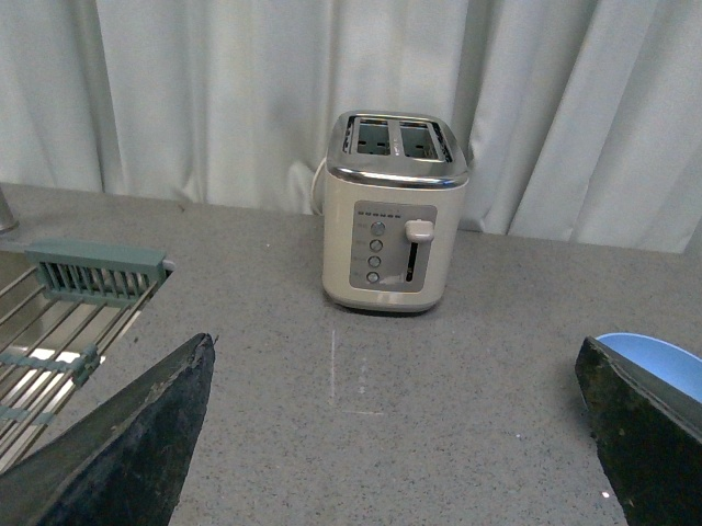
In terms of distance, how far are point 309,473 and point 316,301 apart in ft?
0.749

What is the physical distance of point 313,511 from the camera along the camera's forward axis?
33.2cm

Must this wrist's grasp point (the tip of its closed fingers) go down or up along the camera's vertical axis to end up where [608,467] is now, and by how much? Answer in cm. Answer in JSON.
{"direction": "down", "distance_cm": 2.3}

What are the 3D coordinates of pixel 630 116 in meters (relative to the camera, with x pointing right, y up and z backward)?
(0.393, 0.215, -0.609)

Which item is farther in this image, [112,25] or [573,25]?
[112,25]

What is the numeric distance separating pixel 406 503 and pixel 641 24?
61.1 cm

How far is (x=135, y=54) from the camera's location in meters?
0.626

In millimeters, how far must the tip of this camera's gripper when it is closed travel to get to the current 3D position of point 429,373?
373

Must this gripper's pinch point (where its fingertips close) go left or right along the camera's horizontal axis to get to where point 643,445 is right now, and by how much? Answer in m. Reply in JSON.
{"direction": "right", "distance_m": 0.042}

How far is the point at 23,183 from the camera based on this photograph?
77.9cm

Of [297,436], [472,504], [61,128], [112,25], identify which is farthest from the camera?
[61,128]

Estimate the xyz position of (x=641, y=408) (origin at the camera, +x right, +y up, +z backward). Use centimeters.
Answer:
(5.2, -2.5, -7.8)

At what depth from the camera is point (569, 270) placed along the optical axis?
2.120 ft

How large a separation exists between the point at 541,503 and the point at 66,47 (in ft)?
2.712

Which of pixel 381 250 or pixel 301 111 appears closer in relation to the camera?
pixel 381 250

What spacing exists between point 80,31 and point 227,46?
0.228m

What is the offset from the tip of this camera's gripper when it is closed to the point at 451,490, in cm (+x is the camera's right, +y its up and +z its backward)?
(7.1, -16.1, -25.0)

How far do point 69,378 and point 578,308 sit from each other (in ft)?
2.011

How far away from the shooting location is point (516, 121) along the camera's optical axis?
2.025 feet

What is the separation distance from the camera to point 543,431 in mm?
405

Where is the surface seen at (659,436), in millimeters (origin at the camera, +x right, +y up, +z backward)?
(53, -29, -75)

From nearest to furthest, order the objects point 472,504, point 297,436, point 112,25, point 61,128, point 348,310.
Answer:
point 472,504, point 297,436, point 348,310, point 112,25, point 61,128

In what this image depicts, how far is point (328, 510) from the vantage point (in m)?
0.333

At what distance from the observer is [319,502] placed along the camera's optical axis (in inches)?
13.29

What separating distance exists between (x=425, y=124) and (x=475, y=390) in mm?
342

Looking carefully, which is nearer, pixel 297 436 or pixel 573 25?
pixel 297 436

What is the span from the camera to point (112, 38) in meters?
0.611
